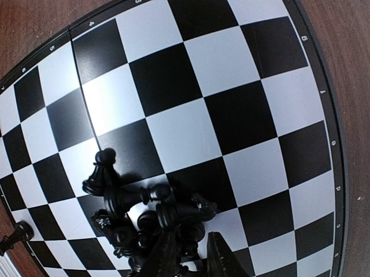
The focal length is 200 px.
How far is the board near (x=230, y=115) from me, looking through this camera? -> 97mm.
What's the camera's distance to the pawn near (x=98, y=173)? -> 98mm.
If I drew a straight line from point (x=200, y=123) to the board near (x=230, y=115), how long would it be? -> 16mm.
how about point (x=57, y=260), is it farther than 70mm from the camera
True or false? -> True.
Judging from the image, how far is the pawn near (x=98, y=173) from point (x=57, y=260)? -> 116mm.
Checking: how far is point (x=78, y=34) from point (x=308, y=145)? -> 152mm.
What's the distance to point (x=245, y=256) from the camera position? -> 108mm.
Point (x=78, y=34) is how far from the camera? -> 98mm.
